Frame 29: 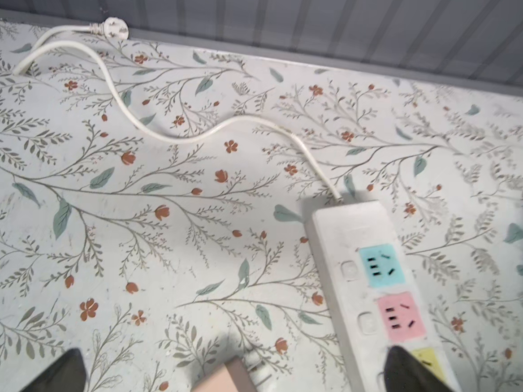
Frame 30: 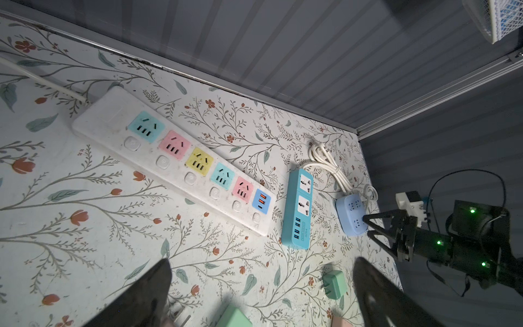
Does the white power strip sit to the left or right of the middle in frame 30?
left

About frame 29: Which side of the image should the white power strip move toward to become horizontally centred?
left

